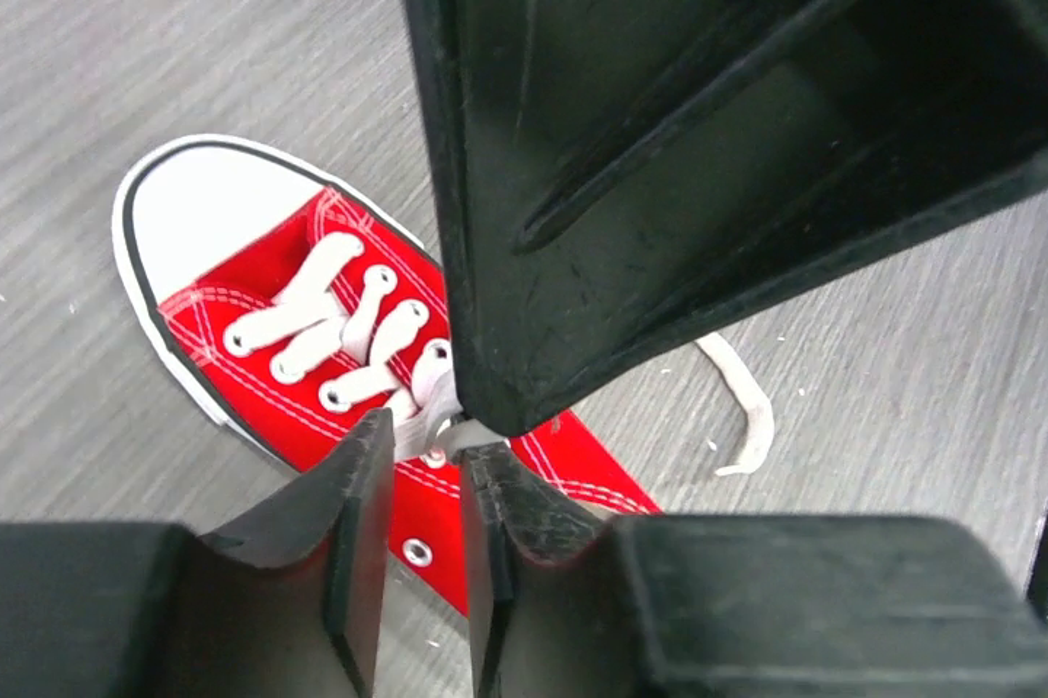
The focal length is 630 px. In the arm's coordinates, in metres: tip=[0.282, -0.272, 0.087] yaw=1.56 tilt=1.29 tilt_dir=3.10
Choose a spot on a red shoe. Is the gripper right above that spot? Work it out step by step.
Red shoe: at (283, 282)
Where the gripper would land: (421, 427)
Error right in the picture ≈ -0.041 m
Error up in the picture ≈ 0.054 m
Picture right, in the arm's axes = (cos(yaw), sin(yaw)) = (cos(1.56), sin(1.56)) = (0.011, 1.000)
Picture up, in the arm's axes = (-sin(yaw), cos(yaw)) = (-1.000, 0.011)
Move = error right × picture right + error up × picture up = -0.041 × (0.011, 1.000) + 0.054 × (-1.000, 0.011) = (-0.054, -0.040) m
Goal = tip + move = (0.282, -0.272) + (-0.054, -0.040) = (0.228, -0.312) m
Length of the move = √((-0.054)² + (-0.040)²) = 0.067 m
Lined up (within 0.02 m)? 0.067 ≥ 0.02, so no
